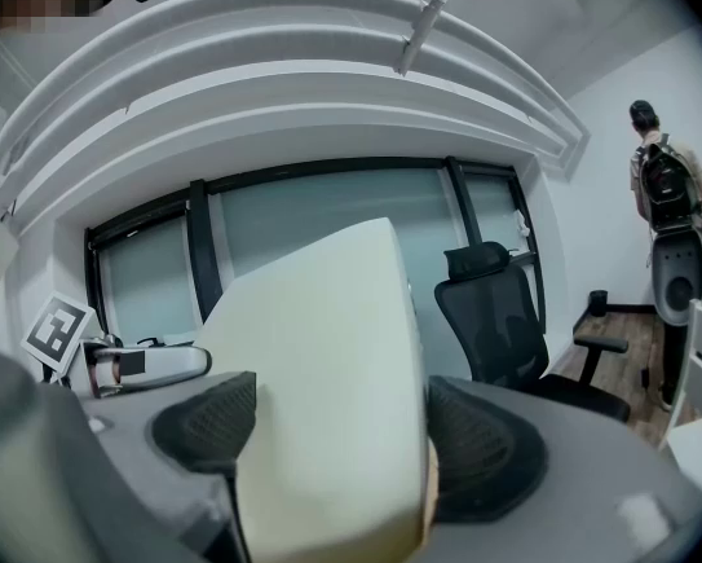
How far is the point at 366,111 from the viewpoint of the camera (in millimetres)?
809

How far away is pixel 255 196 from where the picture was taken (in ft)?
3.265

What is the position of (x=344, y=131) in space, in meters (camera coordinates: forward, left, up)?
(0.820, 0.023, 0.738)

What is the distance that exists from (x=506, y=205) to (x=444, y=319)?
4.254ft

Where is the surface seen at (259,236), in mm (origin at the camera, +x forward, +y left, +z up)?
(994, 505, 251)

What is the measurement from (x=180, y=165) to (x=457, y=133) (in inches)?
60.34

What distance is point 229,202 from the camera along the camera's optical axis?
95.6 centimetres

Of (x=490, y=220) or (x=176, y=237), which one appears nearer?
(x=176, y=237)

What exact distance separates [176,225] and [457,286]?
1.525 m

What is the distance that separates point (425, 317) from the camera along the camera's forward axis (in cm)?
122.0

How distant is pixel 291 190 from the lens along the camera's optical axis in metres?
1.048

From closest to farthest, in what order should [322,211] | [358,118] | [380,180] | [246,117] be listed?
[246,117]
[358,118]
[322,211]
[380,180]

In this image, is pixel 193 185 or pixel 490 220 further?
pixel 490 220

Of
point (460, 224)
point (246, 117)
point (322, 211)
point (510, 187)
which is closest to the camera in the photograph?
point (246, 117)

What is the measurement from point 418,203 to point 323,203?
64.3 centimetres

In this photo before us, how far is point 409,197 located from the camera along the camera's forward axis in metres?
1.237

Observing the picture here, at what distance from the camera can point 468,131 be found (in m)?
0.985

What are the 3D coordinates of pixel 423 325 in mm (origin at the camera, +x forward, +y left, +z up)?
(1213, -469, -283)

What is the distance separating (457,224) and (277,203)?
1.233 m

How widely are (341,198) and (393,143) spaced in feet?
1.499

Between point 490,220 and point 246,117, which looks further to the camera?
point 490,220

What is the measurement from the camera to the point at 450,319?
788 millimetres

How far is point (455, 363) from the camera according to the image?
4.169 ft
